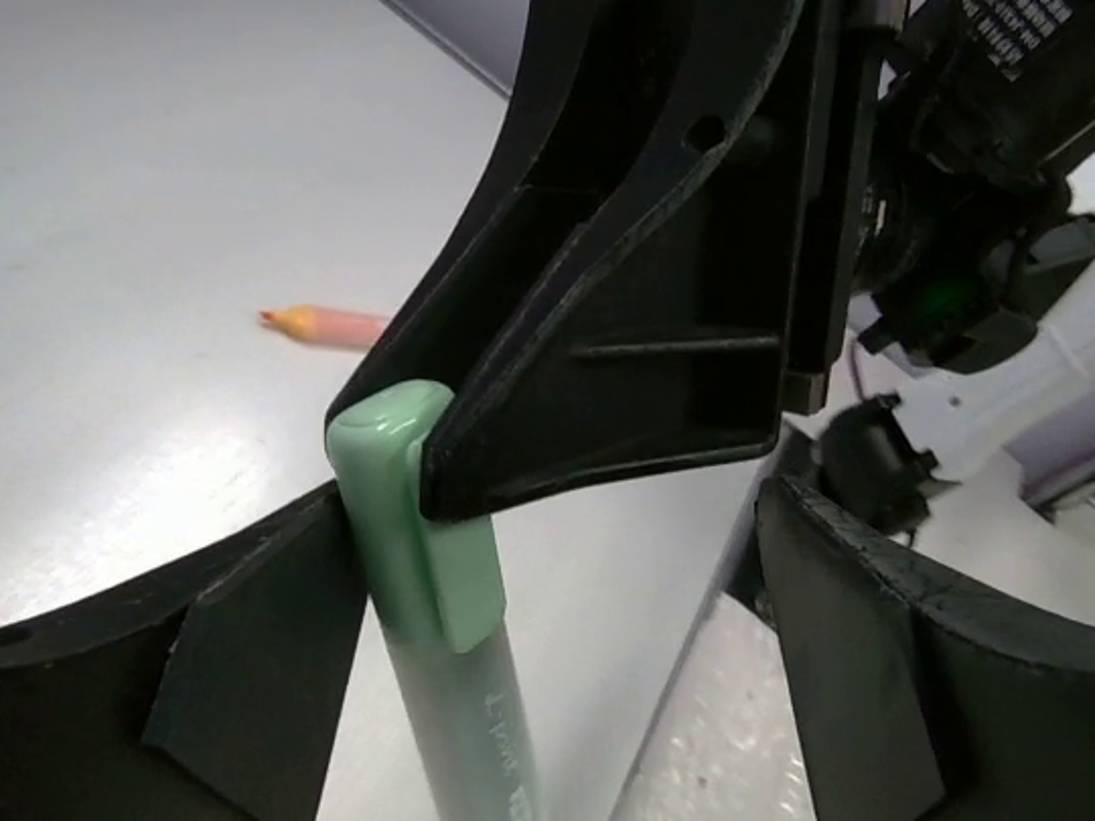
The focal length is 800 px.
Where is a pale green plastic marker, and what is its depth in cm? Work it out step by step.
Location: (430, 676)
Endpoints: (388, 654), (502, 620)
Size in the image = √((502 − 388)² + (654 − 620)²) = 119 px
Real size ≈ 2.1 cm
Depth = focal length × real size / size in the image = 800 × 2.1 / 119 = 14.1 cm
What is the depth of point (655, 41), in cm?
16.9
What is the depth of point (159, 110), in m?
0.56
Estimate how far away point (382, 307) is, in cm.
55.3
